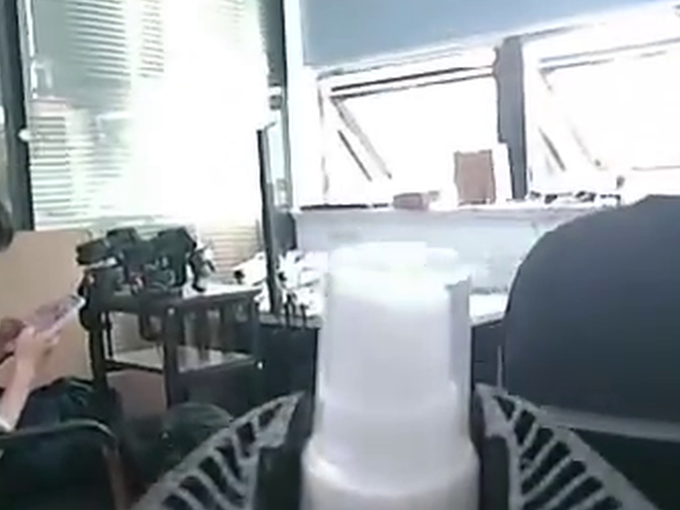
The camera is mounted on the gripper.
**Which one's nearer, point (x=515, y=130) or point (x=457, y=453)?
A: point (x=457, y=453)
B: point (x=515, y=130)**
A

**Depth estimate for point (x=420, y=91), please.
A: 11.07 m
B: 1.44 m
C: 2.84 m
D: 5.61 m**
C

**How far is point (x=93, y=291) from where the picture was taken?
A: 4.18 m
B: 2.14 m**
B

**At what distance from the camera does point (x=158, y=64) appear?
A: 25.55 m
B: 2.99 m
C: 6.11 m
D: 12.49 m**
B

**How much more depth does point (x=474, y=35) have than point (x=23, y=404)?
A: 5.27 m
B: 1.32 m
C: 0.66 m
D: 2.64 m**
C

